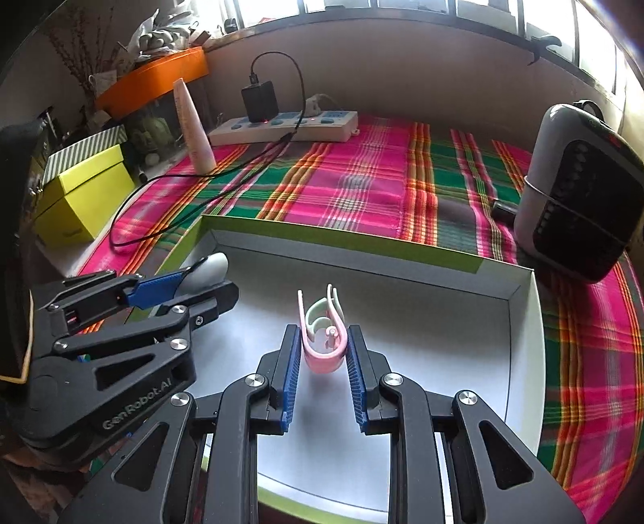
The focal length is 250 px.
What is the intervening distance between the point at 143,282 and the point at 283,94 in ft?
1.55

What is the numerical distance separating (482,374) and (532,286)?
0.06m

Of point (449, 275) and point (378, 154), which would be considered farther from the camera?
point (378, 154)

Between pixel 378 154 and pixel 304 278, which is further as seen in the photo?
pixel 378 154

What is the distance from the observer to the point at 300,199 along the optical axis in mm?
227

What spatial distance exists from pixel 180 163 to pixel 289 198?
0.30 m

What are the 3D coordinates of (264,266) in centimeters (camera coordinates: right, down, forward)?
(-4.1, -0.3, 18.1)

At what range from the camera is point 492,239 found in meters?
0.17

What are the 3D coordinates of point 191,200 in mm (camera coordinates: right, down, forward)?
(-157, -85, 265)

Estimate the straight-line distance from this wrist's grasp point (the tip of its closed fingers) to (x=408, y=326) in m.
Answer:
0.05

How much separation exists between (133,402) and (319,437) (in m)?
0.09

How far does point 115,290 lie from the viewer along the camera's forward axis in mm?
108

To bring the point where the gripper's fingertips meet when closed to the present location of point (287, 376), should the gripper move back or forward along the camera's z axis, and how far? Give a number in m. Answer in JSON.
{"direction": "back", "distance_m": 0.048}

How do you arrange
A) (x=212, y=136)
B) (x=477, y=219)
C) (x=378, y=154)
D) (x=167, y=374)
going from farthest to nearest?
(x=212, y=136) → (x=378, y=154) → (x=477, y=219) → (x=167, y=374)

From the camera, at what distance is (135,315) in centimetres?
13.3

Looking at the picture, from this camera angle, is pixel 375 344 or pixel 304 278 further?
pixel 304 278

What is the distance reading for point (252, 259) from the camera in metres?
0.19

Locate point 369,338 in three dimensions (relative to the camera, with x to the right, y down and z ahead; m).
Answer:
(0.029, 0.040, 0.138)

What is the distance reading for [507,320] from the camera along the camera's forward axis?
12.7 centimetres

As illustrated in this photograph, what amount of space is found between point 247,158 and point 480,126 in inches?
16.27

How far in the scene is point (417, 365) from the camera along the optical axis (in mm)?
124

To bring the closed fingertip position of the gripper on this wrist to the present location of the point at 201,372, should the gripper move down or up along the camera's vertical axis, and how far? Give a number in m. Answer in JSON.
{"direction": "down", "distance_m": 0.029}

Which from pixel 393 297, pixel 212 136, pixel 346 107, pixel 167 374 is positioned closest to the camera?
pixel 167 374

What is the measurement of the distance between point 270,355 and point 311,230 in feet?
0.28

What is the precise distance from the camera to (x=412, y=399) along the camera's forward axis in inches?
2.54

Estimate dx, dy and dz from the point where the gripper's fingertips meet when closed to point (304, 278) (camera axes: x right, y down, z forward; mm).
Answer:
(-12, -31, 40)

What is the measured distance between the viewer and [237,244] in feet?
0.63
